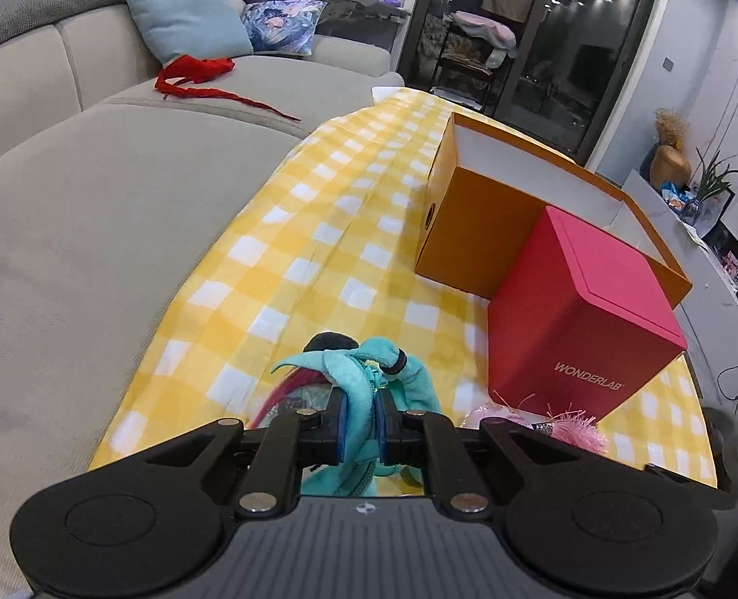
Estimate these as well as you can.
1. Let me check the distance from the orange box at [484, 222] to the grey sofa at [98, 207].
Roughly 40.9 cm.
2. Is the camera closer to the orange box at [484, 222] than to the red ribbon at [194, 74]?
Yes.
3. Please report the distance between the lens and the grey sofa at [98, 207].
Looks like 31.7 cm.
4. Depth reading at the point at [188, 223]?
The camera is 33.1 cm from the point at [188, 223].
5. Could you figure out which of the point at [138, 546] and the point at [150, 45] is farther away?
The more distant is the point at [150, 45].
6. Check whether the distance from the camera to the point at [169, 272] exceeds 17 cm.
Yes.
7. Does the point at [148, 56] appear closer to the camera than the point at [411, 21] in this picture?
Yes.
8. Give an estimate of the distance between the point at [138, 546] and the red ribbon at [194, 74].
~87.0 cm
